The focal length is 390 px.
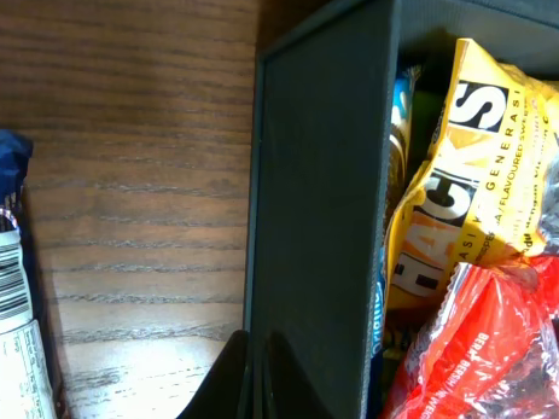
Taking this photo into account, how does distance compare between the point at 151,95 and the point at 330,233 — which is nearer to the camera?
the point at 330,233

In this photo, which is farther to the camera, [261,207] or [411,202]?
[261,207]

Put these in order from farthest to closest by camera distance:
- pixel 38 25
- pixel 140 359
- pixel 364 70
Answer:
pixel 140 359 > pixel 38 25 > pixel 364 70

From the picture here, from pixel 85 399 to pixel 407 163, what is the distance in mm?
154

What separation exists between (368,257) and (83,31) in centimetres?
12.5

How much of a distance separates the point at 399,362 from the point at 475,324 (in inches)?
1.16

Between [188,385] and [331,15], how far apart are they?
155 millimetres

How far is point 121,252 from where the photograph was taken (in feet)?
0.496

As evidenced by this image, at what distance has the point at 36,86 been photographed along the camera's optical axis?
5.20 inches

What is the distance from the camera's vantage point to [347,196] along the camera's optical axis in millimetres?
110

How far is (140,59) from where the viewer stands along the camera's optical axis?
0.478 feet

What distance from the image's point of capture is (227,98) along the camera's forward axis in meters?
0.162

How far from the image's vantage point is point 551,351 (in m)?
0.141

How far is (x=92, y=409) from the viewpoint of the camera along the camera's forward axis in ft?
0.502

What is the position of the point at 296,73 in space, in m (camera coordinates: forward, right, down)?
(0.138, 0.006, -0.048)

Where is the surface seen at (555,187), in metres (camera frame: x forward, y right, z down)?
(0.163, 0.111, -0.009)

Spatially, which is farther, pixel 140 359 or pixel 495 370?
pixel 140 359

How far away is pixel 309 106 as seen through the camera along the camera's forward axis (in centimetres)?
12.8

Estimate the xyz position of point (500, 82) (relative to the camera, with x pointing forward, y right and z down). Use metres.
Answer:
(0.128, 0.070, -0.040)

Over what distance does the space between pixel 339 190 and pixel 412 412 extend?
0.258 feet

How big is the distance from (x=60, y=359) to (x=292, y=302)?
0.093 meters

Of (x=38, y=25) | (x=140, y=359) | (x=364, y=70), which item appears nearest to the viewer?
(x=364, y=70)

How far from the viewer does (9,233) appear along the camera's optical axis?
0.113m
